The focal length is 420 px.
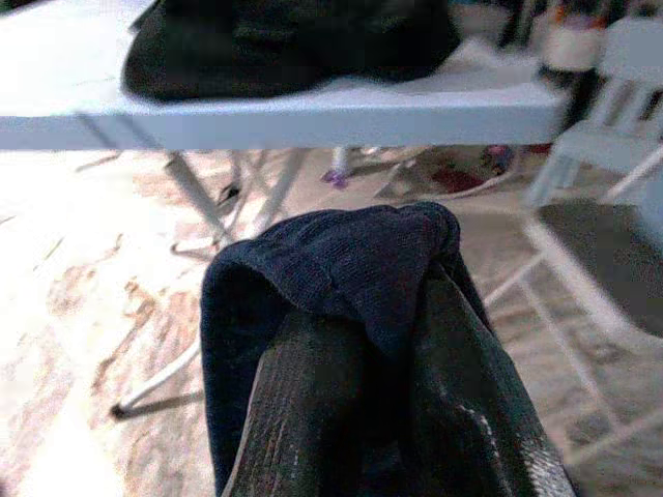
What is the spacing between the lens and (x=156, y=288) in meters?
1.237

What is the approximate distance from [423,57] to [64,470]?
99.6 cm

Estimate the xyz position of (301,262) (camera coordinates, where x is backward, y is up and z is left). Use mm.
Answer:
(-65, -3, 4)

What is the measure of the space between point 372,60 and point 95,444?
36.59 inches

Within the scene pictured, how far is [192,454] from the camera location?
34.29 inches

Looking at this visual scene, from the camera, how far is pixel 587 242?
797 millimetres

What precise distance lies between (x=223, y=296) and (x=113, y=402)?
1.051m

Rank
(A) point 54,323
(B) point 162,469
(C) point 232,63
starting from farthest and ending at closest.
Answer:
(A) point 54,323 → (B) point 162,469 → (C) point 232,63

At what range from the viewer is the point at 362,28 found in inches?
16.72

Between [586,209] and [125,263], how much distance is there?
1270mm

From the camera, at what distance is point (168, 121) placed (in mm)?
399

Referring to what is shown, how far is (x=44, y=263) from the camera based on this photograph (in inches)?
51.49

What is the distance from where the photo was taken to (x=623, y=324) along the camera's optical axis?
25.63 inches

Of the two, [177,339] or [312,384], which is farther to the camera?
[177,339]

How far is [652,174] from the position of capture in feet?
2.918

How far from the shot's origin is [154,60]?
1.348ft

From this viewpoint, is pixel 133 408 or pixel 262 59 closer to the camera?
pixel 262 59

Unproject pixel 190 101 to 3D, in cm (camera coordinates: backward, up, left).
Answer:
(-40.8, 13.9, 13.7)

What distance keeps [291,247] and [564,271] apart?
0.841 metres

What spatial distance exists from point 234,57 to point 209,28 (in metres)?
0.041

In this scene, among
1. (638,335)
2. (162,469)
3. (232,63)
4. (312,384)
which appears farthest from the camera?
(162,469)

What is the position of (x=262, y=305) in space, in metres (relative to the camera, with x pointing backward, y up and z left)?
(-0.085, -0.012, 0.014)

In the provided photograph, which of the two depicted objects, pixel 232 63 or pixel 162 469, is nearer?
pixel 232 63
